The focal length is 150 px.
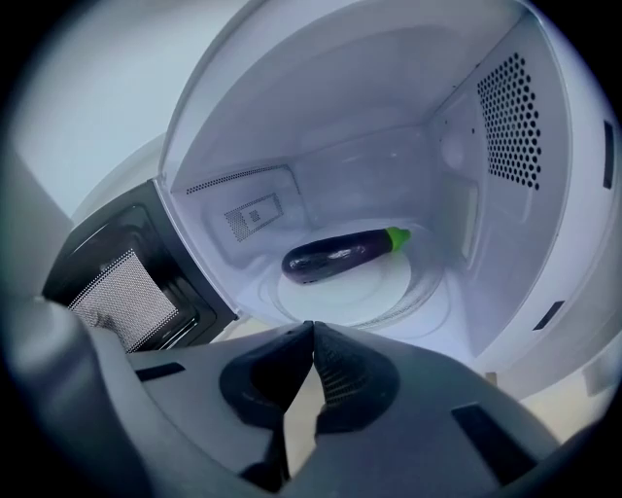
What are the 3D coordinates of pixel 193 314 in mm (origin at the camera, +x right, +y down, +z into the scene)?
(-182, 97, 174)

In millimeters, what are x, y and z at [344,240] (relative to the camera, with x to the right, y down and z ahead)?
(33, -10, 157)

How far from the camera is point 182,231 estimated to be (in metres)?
0.154

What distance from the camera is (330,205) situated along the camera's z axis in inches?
12.88

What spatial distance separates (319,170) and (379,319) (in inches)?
11.51

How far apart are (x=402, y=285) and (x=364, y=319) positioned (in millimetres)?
63

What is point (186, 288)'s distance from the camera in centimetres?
16.6

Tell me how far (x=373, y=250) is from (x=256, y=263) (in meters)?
0.196

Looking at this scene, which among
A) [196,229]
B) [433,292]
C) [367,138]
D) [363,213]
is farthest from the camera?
[363,213]

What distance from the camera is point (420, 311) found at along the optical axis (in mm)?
121

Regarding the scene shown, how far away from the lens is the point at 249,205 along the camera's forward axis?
23.8 centimetres

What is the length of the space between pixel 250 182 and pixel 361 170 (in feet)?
0.670

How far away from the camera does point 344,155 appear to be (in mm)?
248

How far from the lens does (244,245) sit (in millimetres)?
234

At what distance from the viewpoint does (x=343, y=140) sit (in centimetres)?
22.5

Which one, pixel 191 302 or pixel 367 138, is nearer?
pixel 191 302

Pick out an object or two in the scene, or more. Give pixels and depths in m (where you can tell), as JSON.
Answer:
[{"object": "eggplant", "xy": [341, 254], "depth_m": 0.155}, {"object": "microwave", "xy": [504, 242]}, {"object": "turntable", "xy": [389, 292], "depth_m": 0.156}]

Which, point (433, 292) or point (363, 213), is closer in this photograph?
point (433, 292)
